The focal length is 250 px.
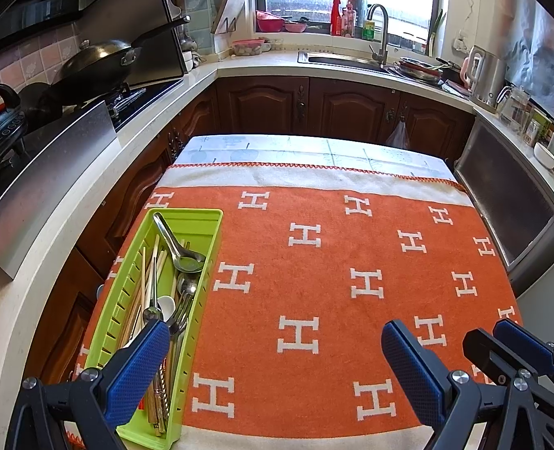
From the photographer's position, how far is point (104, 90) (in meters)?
0.519

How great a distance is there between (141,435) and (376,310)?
315 millimetres

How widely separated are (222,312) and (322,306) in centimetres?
12.1

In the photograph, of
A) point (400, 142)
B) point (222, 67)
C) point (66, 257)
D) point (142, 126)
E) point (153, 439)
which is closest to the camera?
point (153, 439)

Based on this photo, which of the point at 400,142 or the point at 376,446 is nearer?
the point at 376,446

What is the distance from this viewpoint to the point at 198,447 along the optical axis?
0.170m

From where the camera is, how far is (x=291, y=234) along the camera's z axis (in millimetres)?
367

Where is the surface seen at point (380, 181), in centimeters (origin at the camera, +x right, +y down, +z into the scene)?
(20.2, -8.9, 46.2)

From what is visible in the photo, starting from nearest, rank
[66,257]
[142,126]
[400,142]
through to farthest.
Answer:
[66,257] → [142,126] → [400,142]

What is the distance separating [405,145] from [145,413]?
115.7 centimetres

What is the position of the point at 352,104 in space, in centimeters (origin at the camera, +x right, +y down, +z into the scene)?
(29.4, -47.9, 88.4)

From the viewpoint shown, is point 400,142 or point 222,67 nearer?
point 222,67

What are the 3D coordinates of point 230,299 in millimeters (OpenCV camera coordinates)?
(-57, 90, 295)

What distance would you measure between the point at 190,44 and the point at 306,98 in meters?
0.579

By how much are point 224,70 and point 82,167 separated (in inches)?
27.44

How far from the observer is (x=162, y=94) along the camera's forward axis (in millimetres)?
602

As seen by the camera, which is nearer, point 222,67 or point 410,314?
point 410,314

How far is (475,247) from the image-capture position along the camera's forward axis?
0.354m

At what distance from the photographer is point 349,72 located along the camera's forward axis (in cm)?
78.8

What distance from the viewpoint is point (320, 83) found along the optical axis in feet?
2.741

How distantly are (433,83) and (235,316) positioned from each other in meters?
1.267

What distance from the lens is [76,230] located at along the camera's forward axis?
0.281 metres

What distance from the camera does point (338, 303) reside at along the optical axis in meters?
0.291
